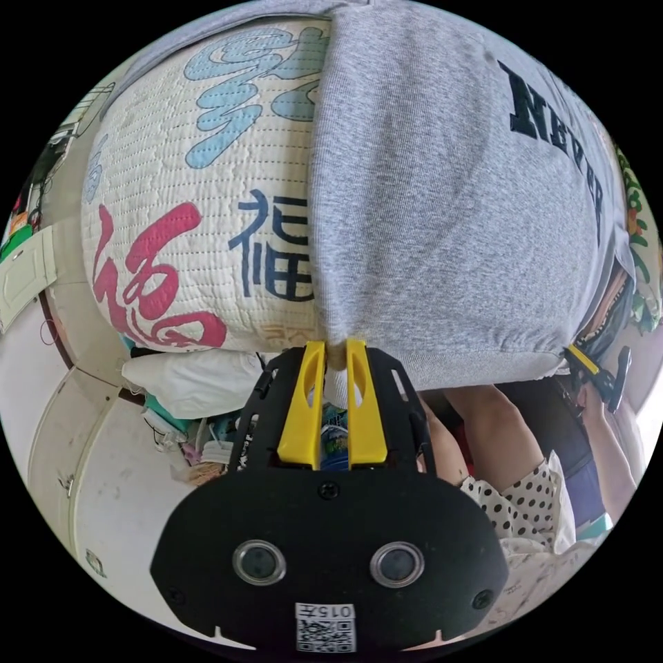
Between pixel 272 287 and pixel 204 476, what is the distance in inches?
41.42

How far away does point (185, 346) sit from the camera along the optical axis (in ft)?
0.789

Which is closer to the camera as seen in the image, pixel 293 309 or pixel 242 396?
pixel 293 309

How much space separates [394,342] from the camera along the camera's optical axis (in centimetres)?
21.1

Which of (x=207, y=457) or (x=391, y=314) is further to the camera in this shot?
(x=207, y=457)

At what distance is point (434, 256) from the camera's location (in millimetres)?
161

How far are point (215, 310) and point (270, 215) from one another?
0.116 meters

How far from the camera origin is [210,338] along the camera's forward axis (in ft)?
0.723

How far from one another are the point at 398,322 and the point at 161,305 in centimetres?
25.8

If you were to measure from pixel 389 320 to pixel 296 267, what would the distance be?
0.352 feet

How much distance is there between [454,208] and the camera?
0.134m

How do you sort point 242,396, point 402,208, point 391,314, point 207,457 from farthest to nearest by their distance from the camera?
point 207,457 > point 242,396 > point 391,314 > point 402,208

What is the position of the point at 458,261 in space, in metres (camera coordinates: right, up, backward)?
(0.125, 0.077, -0.162)

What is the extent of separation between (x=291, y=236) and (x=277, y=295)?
6.2cm

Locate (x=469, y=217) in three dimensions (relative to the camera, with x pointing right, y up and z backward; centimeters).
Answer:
(12.9, 11.5, -13.5)

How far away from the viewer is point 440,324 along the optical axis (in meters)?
0.202

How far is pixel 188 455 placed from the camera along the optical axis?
0.889 metres

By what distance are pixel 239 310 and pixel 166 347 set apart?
0.537 ft

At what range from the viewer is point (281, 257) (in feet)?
0.552

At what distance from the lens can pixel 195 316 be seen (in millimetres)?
185

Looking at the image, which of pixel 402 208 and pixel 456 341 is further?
pixel 456 341

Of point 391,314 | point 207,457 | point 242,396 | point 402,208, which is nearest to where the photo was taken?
point 402,208

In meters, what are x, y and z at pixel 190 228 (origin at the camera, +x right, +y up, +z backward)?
(-0.129, 0.099, -0.130)
